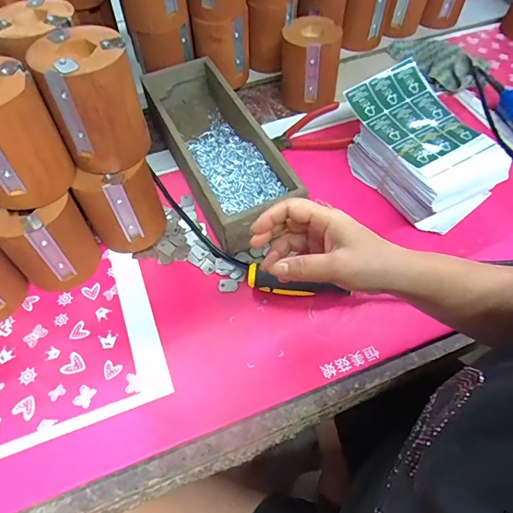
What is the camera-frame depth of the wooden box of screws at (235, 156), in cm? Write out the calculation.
Edges: (150, 73), (246, 250)
Real span across the line of sight ≈ 25.3 cm
Span in pixels = √((246 − 150)² + (250 − 73)²) = 201 px
Focal length ≈ 420 px
Distance from the camera = focal length × real span ÷ span in pixels = 420 × 25.3 ÷ 201 = 52.9 cm
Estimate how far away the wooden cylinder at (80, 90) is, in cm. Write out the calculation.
Edges: (59, 28), (128, 169)
Real span across the line of sight ≈ 14.3 cm
Span in pixels = √((128 − 59)² + (169 − 28)²) = 157 px
Distance from the camera = focal length × real span ÷ span in pixels = 420 × 14.3 ÷ 157 = 38.3 cm
